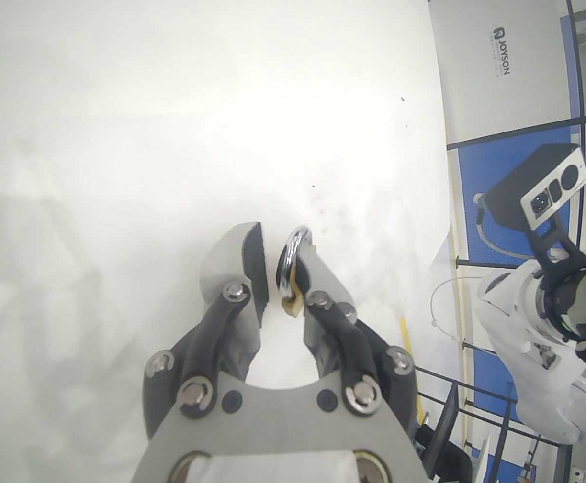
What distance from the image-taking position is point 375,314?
0.931 feet

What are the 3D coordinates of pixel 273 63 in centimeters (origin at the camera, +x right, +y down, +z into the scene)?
(-1.4, -12.8, 16.1)

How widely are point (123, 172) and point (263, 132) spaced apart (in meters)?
0.091

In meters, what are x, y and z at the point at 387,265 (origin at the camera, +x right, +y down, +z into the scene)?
(0.124, 0.032, 0.301)

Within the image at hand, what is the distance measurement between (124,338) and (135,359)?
13 mm

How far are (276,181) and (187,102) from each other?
0.072 meters

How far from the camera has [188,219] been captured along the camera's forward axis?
0.125m

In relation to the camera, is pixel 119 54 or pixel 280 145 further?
pixel 280 145

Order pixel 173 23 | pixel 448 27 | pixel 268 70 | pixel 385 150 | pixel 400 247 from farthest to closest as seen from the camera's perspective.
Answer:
pixel 448 27 → pixel 400 247 → pixel 385 150 → pixel 268 70 → pixel 173 23

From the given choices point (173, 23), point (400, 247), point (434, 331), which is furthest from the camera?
point (434, 331)

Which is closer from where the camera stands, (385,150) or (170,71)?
(170,71)

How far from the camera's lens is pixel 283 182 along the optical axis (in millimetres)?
172

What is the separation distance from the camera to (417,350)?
7.239ft

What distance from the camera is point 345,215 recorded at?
229 millimetres

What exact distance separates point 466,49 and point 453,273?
2.317m

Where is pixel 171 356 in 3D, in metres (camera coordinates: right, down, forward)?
(-0.040, 0.037, 0.071)

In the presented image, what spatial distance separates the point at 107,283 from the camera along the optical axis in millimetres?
101

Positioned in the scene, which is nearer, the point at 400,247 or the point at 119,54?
the point at 119,54

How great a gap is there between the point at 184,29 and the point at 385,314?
33.9 centimetres

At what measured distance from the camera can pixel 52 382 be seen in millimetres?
87

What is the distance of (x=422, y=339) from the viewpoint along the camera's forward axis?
89.64 inches

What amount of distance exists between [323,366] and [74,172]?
13.0 centimetres

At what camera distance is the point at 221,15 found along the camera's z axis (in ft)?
0.434
